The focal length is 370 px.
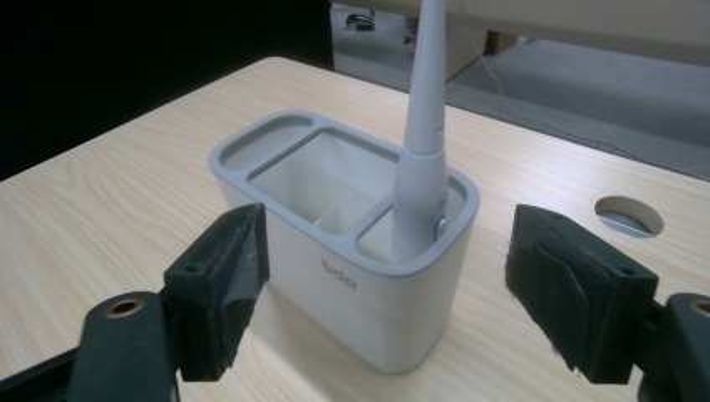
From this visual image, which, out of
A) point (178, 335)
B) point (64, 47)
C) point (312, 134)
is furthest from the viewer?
point (64, 47)

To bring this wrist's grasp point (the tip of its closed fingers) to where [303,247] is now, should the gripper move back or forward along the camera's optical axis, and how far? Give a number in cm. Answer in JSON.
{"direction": "forward", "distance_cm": 6.1}

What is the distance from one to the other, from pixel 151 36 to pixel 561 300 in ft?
3.283

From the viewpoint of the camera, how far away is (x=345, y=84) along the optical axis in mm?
507

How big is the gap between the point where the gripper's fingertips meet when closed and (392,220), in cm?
5.9

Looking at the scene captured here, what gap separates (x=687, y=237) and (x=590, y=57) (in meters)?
2.013

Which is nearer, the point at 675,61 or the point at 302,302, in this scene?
the point at 302,302

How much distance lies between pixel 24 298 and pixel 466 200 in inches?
13.35

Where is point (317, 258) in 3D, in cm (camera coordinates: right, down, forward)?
(-1.7, 2.7, 17.0)

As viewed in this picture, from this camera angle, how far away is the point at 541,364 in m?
0.221

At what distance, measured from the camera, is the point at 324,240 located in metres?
0.157

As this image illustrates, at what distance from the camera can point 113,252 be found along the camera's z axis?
1.020 ft

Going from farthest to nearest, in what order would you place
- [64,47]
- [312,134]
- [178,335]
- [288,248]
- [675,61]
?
[675,61] → [64,47] → [312,134] → [288,248] → [178,335]

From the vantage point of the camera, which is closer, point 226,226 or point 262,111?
point 226,226

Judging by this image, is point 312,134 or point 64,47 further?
point 64,47

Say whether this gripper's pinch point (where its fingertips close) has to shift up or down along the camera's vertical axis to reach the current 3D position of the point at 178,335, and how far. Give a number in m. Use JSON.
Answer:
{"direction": "down", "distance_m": 0.018}

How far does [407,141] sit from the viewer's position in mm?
138

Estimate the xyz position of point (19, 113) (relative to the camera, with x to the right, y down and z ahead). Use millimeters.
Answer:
(-641, -168, 692)

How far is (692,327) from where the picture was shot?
0.056m

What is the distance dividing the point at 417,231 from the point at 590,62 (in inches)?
85.18

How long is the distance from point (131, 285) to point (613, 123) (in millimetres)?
1734

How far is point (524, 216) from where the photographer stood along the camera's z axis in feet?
0.294

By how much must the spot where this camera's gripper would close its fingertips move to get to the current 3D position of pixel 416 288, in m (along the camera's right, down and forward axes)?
(0.017, 0.030, 0.038)

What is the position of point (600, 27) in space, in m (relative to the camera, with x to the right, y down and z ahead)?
(0.819, -0.576, 1.202)

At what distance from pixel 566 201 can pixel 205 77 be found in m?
0.957

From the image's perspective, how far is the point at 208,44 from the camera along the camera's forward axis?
0.958m

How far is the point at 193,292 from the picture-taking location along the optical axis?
0.065m
